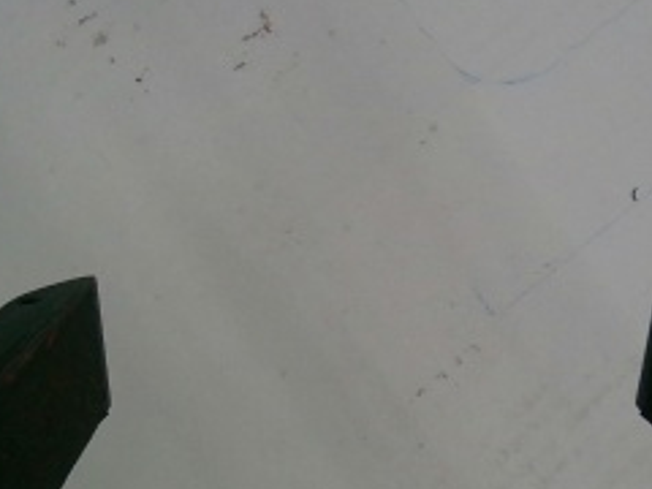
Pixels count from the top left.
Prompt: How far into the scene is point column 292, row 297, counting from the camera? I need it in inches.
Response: 9.4 in

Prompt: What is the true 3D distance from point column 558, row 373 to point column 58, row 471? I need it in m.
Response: 0.223 m

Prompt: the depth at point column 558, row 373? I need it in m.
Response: 0.253 m

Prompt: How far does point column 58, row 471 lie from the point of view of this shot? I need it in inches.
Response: 3.1 in

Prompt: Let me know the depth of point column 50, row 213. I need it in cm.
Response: 22.9 cm

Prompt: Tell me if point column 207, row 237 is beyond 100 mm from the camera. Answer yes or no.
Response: yes

